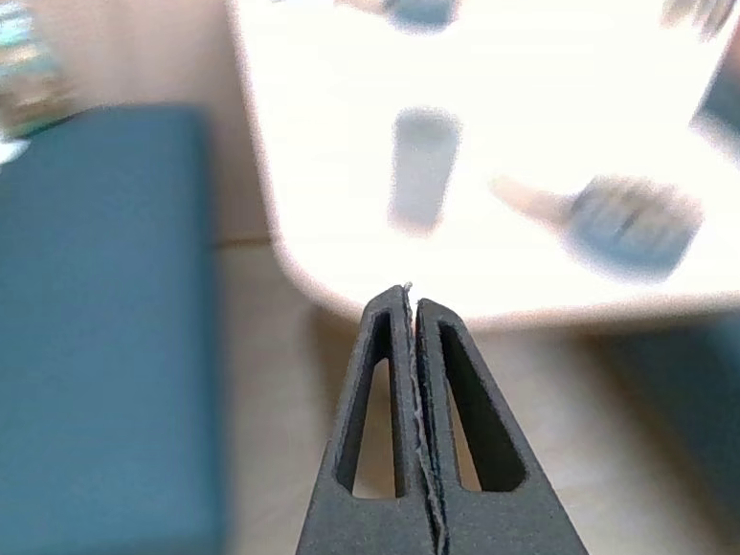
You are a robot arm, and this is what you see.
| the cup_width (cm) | 5.7 |
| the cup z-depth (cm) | 60.8 |
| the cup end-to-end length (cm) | 12.0 |
